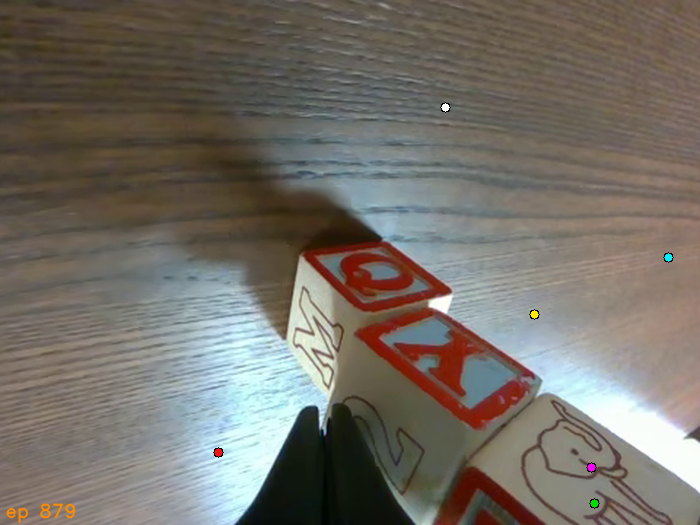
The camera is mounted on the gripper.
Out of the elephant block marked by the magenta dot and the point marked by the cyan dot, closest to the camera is the elephant block marked by the magenta dot.
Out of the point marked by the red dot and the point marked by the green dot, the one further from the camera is the point marked by the red dot.
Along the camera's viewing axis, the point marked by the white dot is 129 mm out.
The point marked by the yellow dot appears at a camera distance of 222 mm.
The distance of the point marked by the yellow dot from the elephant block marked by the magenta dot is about 144 mm.
